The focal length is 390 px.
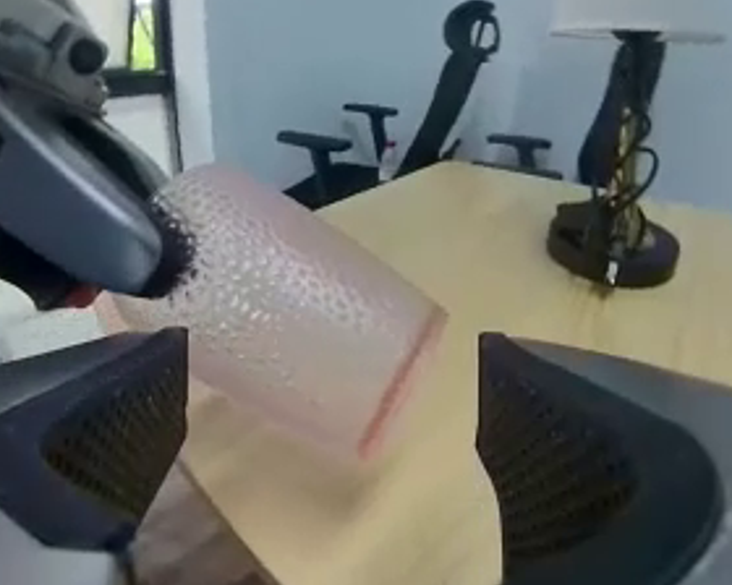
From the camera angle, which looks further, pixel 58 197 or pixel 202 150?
pixel 202 150

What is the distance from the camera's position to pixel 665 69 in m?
1.026

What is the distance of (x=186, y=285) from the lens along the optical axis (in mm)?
115

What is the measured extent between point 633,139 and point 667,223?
7.61 inches

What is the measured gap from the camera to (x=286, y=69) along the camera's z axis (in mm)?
1314

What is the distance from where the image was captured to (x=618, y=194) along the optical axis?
0.323m

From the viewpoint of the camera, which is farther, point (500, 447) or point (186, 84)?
point (186, 84)

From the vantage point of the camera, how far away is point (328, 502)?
188 millimetres

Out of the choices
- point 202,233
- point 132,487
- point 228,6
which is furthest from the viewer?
point 228,6

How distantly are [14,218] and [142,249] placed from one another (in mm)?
42

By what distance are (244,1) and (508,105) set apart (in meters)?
1.120

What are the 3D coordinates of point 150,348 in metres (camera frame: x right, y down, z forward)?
(-0.048, 0.015, 0.085)

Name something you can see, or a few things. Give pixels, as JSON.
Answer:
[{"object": "cup", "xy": [291, 304]}]

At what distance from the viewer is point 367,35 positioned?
61.05 inches

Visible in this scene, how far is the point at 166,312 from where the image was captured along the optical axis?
0.383 feet

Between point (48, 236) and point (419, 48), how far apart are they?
1.849 meters

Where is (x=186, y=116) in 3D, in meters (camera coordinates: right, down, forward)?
(-0.650, -0.604, 1.229)

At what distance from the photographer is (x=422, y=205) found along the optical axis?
19.69 inches
